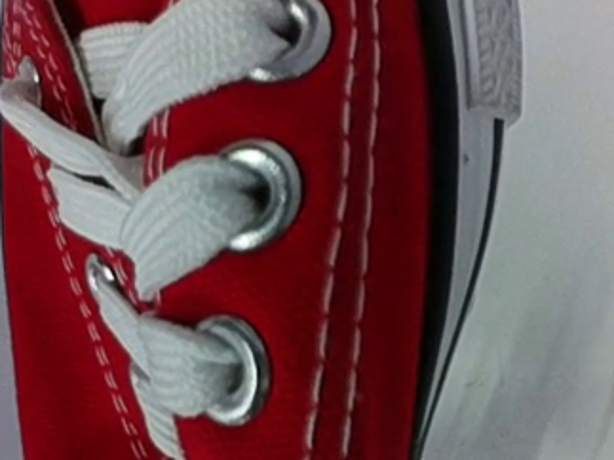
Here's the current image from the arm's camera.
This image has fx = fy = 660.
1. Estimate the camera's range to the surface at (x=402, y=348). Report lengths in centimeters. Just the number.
6.2
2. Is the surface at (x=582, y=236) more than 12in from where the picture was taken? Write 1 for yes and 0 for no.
1
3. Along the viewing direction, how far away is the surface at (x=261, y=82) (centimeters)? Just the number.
6.4
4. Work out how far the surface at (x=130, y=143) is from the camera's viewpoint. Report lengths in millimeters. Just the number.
77
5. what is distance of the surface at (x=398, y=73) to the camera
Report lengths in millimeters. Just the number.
63
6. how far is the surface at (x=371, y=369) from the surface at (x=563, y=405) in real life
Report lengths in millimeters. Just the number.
368
